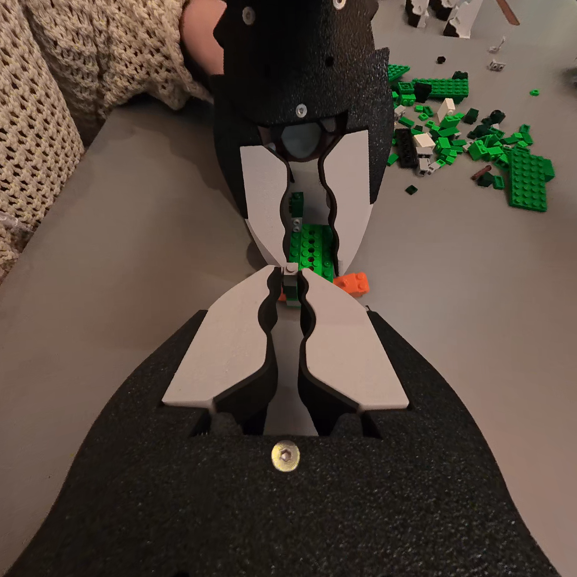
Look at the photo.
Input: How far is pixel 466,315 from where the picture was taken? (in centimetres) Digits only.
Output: 18.8
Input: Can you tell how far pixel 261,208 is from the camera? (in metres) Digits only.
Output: 0.152
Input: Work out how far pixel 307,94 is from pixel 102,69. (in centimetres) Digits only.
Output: 26.4
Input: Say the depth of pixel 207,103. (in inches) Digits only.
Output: 11.0
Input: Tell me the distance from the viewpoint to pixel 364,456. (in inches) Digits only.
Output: 1.9
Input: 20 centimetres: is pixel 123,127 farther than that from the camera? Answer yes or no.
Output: yes
